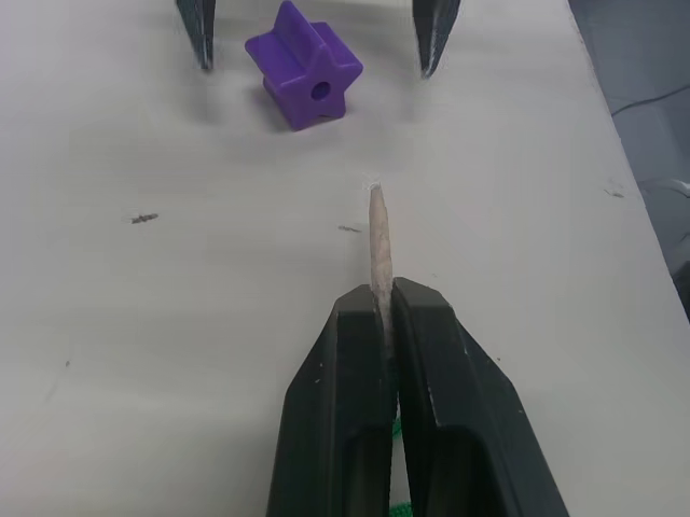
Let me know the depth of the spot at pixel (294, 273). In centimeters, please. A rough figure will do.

Approximately 12cm.

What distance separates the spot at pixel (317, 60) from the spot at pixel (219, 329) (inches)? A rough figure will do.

It comes to 3in.

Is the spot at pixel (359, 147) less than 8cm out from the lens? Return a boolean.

false

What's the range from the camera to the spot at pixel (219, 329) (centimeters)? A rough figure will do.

Roughly 11cm.

